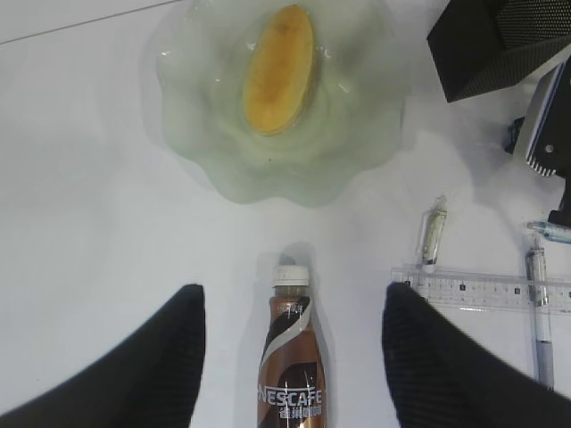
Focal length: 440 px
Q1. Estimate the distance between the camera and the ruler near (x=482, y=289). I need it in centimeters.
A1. 40.9 cm

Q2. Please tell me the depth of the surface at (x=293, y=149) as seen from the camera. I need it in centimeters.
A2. 42.6 cm

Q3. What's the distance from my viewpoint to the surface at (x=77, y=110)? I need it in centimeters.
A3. 43.4 cm

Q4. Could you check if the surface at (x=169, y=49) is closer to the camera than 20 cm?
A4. no

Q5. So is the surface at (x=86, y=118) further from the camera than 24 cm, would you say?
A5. yes

